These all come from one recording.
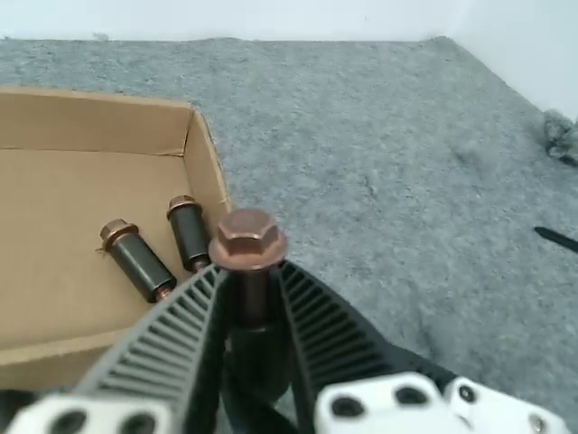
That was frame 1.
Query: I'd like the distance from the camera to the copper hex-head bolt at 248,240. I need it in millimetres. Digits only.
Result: 111
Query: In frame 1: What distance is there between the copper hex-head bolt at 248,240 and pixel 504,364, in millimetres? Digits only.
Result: 183
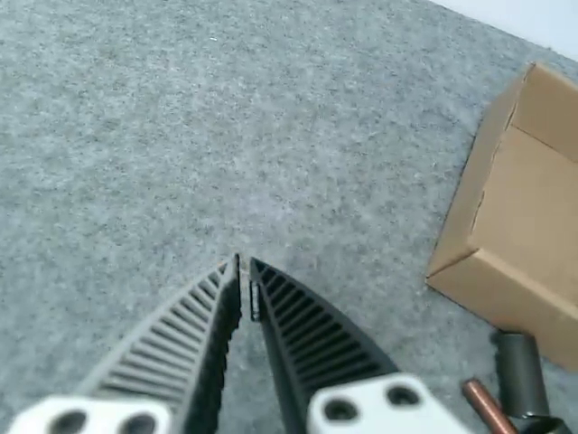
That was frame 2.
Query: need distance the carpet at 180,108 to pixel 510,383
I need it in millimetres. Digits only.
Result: 217
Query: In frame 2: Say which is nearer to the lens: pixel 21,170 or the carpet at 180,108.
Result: pixel 21,170
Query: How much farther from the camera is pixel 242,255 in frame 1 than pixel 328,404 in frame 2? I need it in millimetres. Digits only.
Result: 39
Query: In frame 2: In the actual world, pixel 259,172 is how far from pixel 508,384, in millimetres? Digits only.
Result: 160
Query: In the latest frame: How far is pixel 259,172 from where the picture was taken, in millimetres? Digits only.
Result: 226
